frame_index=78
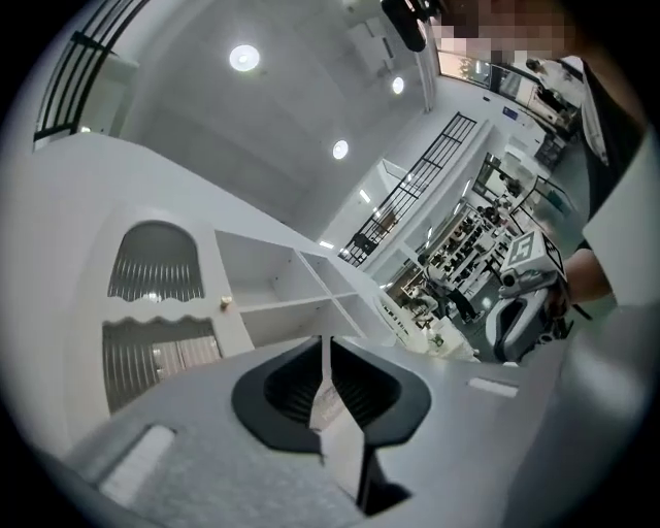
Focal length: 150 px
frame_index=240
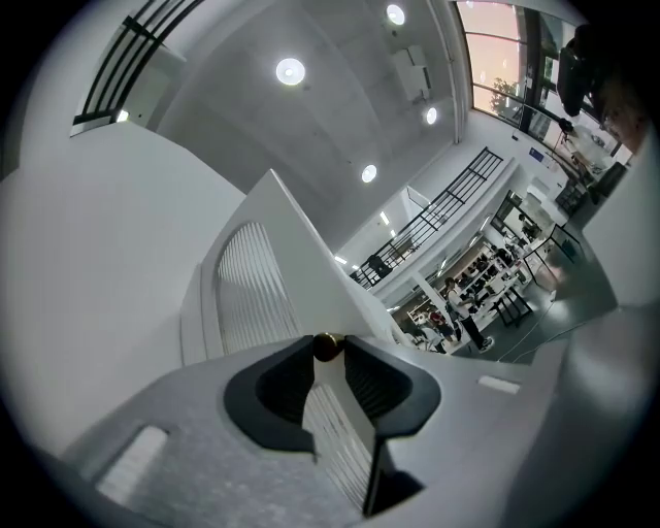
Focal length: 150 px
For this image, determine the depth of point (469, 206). It's roughly 3.57 m from the lens.
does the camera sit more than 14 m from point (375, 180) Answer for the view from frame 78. No
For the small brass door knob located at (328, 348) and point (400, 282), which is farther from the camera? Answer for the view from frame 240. Point (400, 282) is the farther one.
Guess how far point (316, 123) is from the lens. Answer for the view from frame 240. Roughly 3.31 m from the viewpoint.
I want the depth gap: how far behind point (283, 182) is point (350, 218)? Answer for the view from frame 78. It's 1.43 m farther away.
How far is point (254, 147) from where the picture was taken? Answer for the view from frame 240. About 3.18 m from the camera.
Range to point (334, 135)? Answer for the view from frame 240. Estimated at 3.73 m.
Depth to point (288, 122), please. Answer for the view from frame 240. Point (288, 122) sits about 3.05 m away.
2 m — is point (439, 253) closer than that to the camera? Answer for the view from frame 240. No
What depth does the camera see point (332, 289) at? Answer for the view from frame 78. 0.93 m from the camera.
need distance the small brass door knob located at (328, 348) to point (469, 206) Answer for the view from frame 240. Just about 5.68 m.
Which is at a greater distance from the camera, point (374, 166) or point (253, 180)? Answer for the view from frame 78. Point (374, 166) is more distant.
